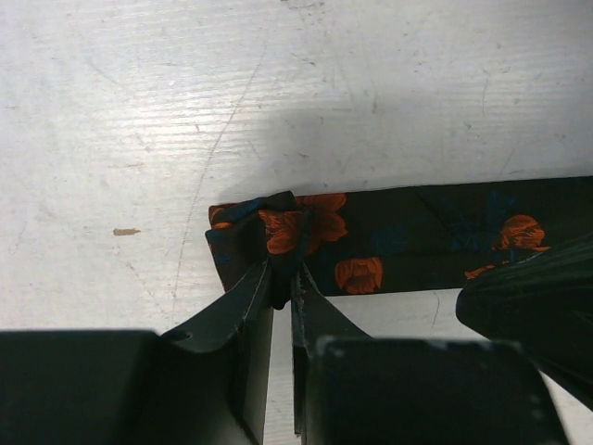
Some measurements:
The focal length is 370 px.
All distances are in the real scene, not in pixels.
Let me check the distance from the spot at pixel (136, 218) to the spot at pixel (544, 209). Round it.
~19 cm
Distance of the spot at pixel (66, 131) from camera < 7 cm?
no
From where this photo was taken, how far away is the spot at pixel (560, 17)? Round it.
~16 cm
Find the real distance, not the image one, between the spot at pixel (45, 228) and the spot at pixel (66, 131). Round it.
~5 cm
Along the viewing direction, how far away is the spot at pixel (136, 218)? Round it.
~17 cm
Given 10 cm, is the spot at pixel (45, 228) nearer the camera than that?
no
